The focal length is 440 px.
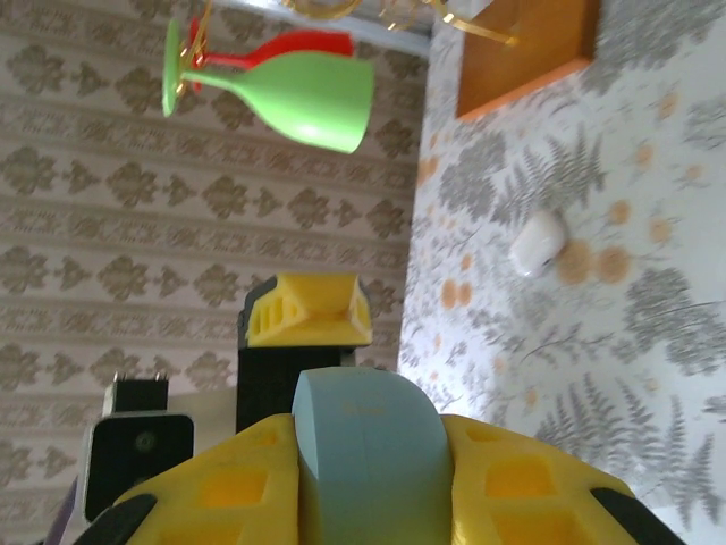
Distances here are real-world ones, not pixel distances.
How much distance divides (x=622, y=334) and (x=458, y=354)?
23.9cm

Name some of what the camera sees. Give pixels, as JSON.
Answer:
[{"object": "red glass", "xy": [301, 48]}, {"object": "green glass", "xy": [285, 95]}]

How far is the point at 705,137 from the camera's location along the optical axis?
276 mm

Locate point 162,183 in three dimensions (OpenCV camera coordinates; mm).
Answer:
(-314, -137, 679)

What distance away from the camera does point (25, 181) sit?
2.056 feet

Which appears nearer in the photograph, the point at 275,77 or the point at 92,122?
the point at 275,77

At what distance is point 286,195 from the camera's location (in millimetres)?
735

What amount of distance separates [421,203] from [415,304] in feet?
0.51

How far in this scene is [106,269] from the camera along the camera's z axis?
663 mm

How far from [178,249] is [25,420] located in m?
0.33

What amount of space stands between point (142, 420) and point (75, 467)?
638 millimetres

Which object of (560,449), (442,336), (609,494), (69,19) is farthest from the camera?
(69,19)

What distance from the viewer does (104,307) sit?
665mm

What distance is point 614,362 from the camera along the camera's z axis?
32.5 centimetres

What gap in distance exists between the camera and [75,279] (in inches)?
25.65

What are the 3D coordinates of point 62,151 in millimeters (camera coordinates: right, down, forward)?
(-442, -175, 637)

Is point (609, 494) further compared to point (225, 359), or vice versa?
point (225, 359)

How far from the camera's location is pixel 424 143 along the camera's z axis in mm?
694
